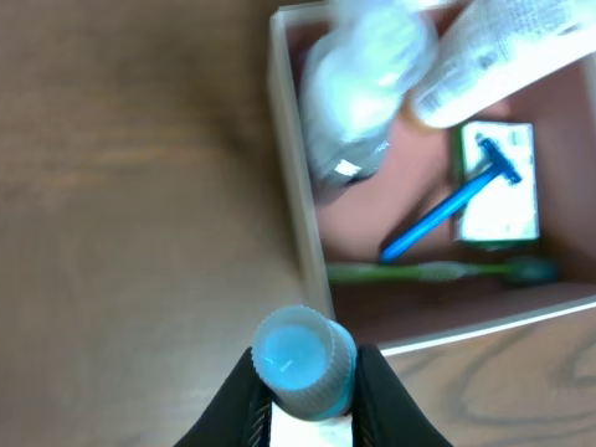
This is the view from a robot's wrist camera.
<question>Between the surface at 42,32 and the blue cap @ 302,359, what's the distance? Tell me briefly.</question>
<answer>About 32.7 cm.</answer>
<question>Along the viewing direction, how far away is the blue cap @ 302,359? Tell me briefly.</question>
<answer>It's 7.1 cm away.</answer>
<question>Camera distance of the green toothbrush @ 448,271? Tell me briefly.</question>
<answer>It's 30.4 cm away.</answer>
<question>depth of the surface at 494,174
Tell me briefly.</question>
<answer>Depth: 28.4 cm.</answer>
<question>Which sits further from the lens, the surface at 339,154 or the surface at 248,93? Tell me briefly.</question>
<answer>That's the surface at 248,93.</answer>
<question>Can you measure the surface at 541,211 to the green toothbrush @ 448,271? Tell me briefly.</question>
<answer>Somewhere around 8.4 cm.</answer>
